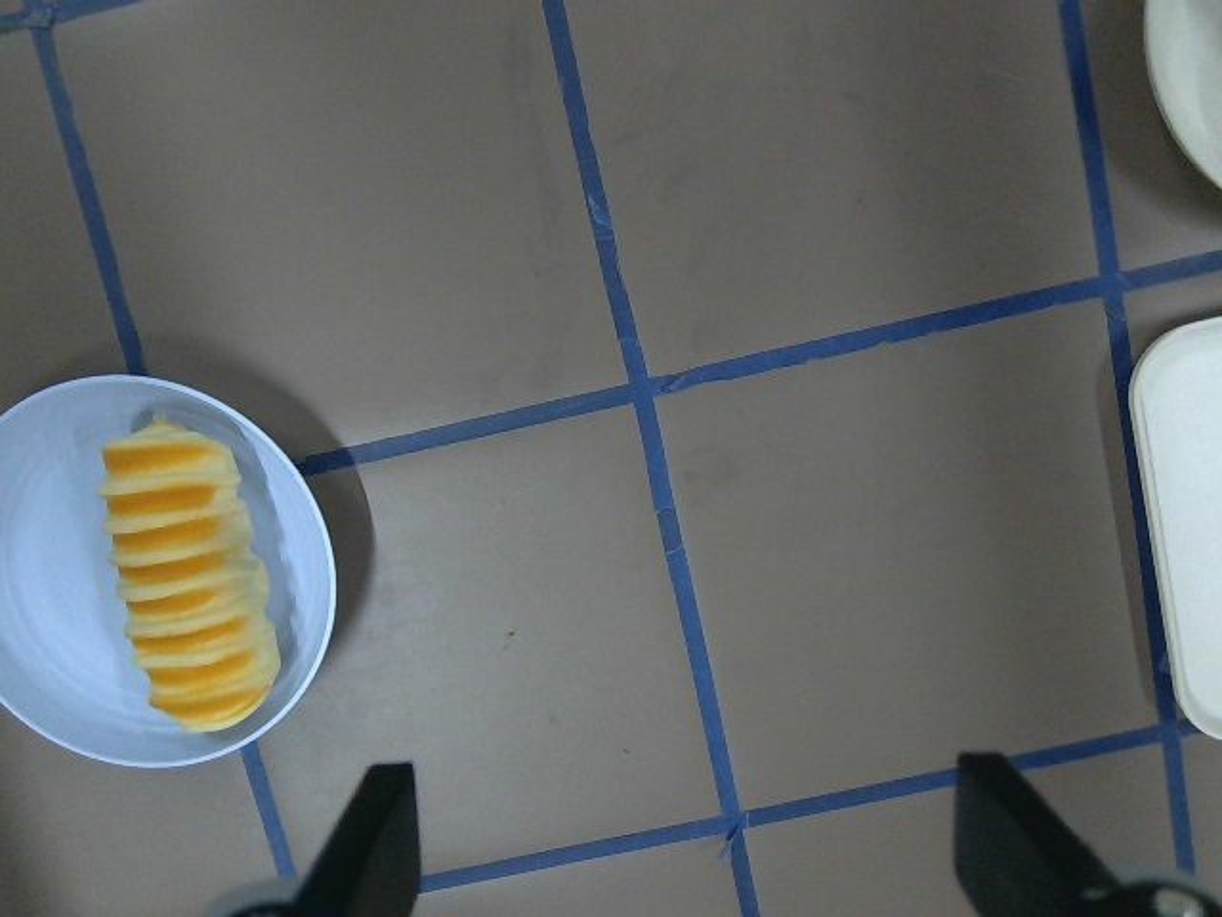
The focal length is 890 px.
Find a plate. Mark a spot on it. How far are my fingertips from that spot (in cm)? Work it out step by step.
Where the fingertips would meet: pixel (680, 778), depth ≈ 16.0 cm
Plate: pixel (73, 682), depth ≈ 46.5 cm
Ahead = object depth − fingertip depth = 46.5 − 16.0 = 30.5 cm
Right of the fingertips ≈ -29.6 cm
Down from the fingertips ≈ 6.0 cm
Distance = √(ahead² + right² + down²) = √(30.5² + (-29.6)² + 6.0²) = 42.9 cm
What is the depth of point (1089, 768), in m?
0.474
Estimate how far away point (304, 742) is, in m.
0.477
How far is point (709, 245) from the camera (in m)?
0.435
